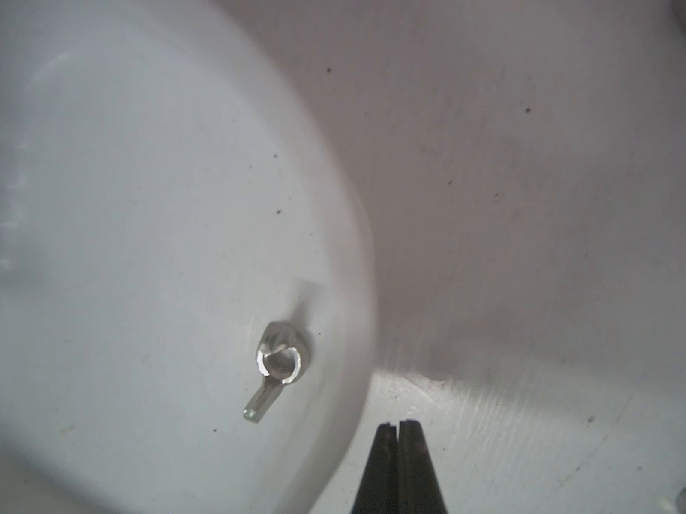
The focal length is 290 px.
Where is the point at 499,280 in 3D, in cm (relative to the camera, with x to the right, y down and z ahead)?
(5.2, 0.7, 9.1)

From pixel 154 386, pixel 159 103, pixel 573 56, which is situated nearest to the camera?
pixel 573 56

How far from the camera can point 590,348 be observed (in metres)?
0.088

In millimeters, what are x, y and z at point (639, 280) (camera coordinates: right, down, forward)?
(93, 7, 82)

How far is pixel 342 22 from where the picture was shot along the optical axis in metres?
0.088

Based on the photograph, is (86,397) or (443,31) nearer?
(443,31)

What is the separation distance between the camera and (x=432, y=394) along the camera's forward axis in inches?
4.03

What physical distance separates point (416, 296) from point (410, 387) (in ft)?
0.108

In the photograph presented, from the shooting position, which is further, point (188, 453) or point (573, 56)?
point (188, 453)

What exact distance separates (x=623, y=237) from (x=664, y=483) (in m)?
0.089

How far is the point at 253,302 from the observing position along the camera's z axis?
0.359 ft

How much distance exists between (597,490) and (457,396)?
6.5 centimetres

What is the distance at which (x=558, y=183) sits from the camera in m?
0.082

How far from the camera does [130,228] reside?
11.4cm

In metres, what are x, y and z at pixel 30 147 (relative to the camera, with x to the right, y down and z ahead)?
(-0.112, -0.037, 0.116)

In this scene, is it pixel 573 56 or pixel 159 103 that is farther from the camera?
pixel 159 103

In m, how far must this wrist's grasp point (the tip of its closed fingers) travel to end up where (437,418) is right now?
0.025

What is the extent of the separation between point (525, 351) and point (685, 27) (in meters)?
0.094

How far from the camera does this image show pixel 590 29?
0.242ft

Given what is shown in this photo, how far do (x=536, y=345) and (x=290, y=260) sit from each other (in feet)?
0.292

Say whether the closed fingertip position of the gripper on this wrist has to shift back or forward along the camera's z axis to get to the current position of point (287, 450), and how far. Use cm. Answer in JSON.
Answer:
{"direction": "forward", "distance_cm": 2.7}

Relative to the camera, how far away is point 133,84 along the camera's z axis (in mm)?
103

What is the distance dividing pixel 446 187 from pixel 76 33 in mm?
129

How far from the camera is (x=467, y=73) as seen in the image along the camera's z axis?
8.3cm

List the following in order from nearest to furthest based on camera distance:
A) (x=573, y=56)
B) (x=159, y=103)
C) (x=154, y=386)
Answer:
(x=573, y=56)
(x=159, y=103)
(x=154, y=386)

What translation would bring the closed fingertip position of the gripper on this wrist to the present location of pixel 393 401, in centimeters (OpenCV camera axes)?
(0.6, -0.3, 1.3)

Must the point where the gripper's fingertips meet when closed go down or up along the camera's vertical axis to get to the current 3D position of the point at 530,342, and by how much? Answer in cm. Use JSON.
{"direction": "up", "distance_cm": 2.6}
